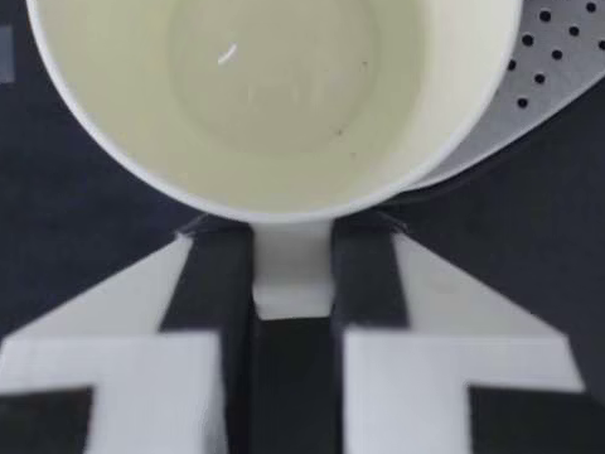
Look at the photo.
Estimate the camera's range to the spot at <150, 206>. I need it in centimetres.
Approximately 25.3 centimetres.
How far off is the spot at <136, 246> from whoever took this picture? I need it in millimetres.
Somewhere near 252 millimetres.
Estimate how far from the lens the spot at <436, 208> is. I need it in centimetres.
Roughly 25.8 centimetres.
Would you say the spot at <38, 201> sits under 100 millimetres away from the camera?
No
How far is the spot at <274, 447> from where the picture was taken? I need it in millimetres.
Its depth is about 252 millimetres.
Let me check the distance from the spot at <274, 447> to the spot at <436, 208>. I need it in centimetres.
Close to 9.1 centimetres.
